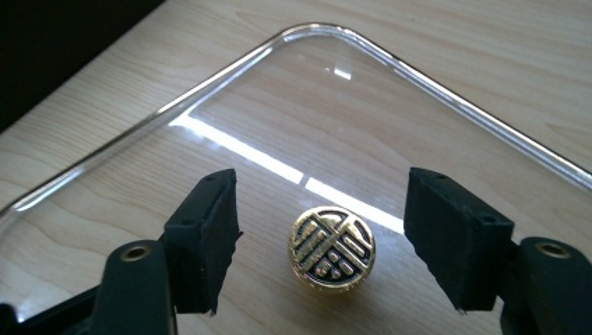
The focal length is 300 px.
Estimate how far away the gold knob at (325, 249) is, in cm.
11.3
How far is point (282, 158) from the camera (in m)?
0.17
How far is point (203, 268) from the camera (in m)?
0.07
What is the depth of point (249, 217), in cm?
15.0
